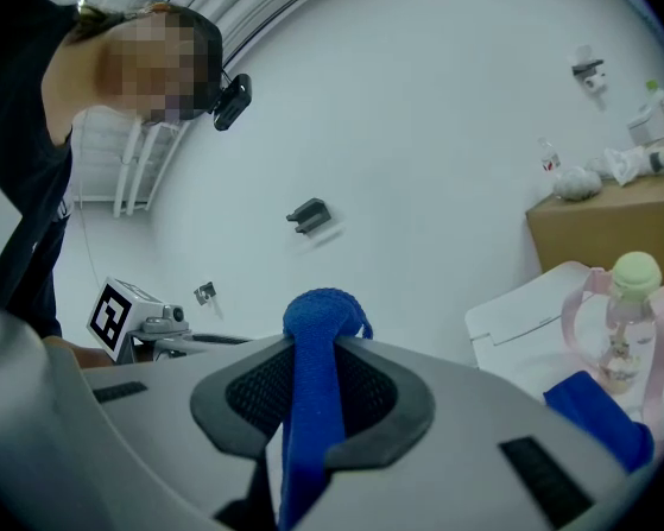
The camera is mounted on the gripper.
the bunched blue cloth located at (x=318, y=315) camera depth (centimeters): 10.5
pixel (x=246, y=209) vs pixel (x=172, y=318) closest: pixel (x=172, y=318)
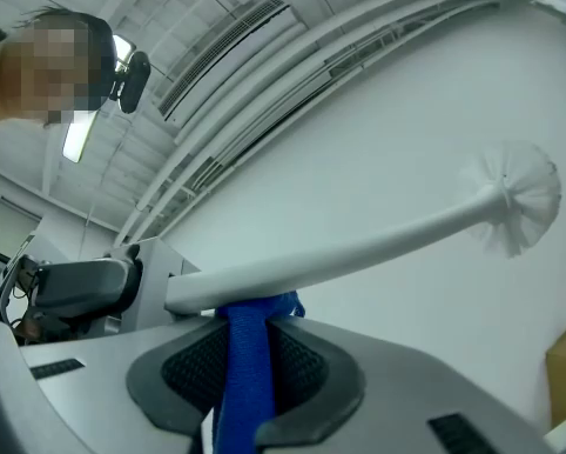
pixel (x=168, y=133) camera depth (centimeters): 138.3
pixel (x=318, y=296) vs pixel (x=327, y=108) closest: pixel (x=318, y=296)
